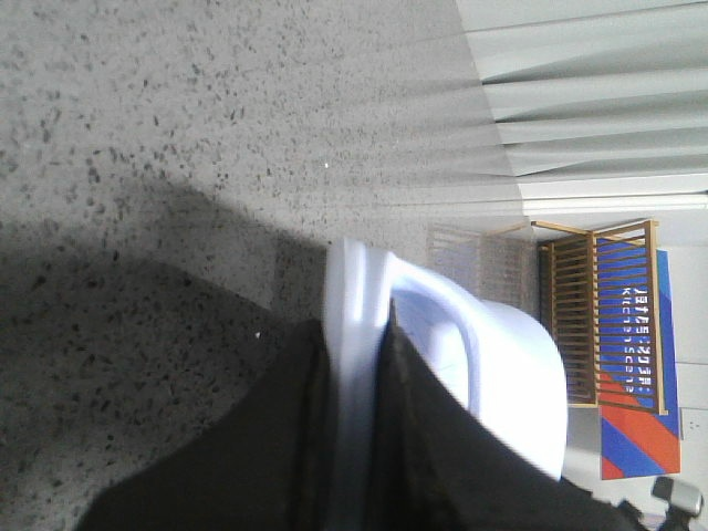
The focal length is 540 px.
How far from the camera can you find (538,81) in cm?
67.6

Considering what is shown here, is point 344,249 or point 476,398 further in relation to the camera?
point 476,398

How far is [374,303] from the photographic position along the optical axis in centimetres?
11.9

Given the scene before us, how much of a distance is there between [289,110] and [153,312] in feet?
0.347

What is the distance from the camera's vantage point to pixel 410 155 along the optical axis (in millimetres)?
384

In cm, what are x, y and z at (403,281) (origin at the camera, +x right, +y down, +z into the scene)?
(1.4, 1.2, 15.6)

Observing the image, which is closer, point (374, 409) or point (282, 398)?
point (282, 398)

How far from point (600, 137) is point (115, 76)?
861 mm

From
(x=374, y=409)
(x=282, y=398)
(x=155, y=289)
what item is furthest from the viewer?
(x=155, y=289)

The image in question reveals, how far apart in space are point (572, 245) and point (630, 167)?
543mm

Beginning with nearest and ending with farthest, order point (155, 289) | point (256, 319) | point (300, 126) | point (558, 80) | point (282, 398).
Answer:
1. point (282, 398)
2. point (155, 289)
3. point (256, 319)
4. point (300, 126)
5. point (558, 80)

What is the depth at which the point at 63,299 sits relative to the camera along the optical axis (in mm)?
122

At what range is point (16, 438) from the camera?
111 mm

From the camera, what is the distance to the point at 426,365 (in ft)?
0.331

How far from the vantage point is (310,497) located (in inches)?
2.75

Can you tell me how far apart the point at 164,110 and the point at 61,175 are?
4.0cm

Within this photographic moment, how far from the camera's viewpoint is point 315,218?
240mm

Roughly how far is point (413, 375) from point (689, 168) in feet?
3.378

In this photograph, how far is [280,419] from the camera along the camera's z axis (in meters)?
0.078

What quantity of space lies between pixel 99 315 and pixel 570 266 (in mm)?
1486

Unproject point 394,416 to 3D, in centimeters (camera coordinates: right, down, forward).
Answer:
(0.6, 2.9, 8.9)

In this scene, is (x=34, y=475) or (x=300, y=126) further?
(x=300, y=126)

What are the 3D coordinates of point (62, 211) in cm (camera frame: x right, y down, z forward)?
(-6.5, -0.6, 12.2)
